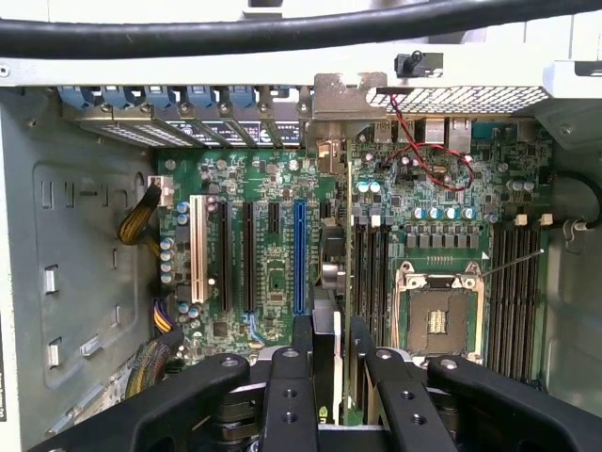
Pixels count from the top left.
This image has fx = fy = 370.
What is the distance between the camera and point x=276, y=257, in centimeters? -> 30.6cm.
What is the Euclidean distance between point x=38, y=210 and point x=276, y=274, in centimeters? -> 17.5cm.
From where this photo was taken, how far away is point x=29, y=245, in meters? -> 0.171m.
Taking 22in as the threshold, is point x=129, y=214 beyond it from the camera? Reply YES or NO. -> NO.
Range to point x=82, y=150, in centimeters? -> 20.9cm.
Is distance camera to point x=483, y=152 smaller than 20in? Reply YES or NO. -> YES.
